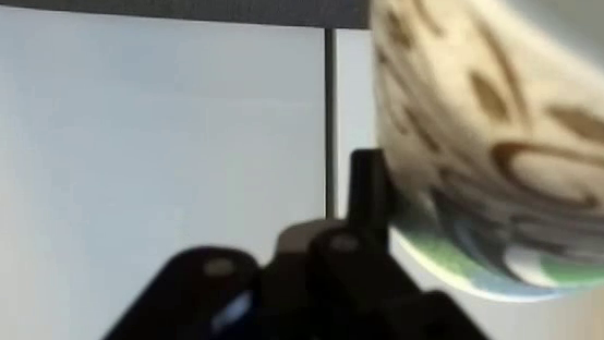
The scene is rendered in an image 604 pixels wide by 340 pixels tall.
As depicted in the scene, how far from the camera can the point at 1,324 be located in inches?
58.03

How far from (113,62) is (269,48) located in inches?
12.11

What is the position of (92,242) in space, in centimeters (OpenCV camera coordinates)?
(-38.0, 13.0, 151.5)

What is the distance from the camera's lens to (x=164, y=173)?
1560 mm

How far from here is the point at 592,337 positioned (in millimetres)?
1563

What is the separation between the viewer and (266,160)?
5.215 feet

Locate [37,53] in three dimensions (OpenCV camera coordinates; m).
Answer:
(-0.505, -0.226, 1.575)

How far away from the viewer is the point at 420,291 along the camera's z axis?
10.6 cm

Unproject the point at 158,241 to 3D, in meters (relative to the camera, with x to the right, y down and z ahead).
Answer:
(-0.263, 0.131, 1.530)

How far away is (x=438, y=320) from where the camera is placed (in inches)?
3.82

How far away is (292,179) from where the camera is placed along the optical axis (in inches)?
62.46

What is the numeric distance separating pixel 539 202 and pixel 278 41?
1578mm

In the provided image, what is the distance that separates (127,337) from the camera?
104 mm

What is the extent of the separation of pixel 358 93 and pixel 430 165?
4.973ft

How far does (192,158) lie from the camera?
1.57m

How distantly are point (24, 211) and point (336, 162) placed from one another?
0.58 meters

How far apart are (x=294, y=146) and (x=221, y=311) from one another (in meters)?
1.49

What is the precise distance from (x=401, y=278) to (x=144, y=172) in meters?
1.48
